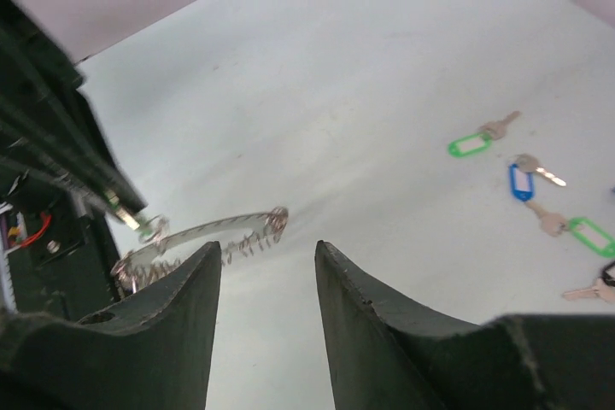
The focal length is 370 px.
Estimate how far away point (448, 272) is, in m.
0.386
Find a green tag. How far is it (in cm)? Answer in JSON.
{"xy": [471, 144], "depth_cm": 44.1}
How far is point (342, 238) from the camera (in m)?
0.422
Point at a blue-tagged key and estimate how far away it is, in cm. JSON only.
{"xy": [521, 179], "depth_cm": 41.0}
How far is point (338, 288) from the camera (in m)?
0.099
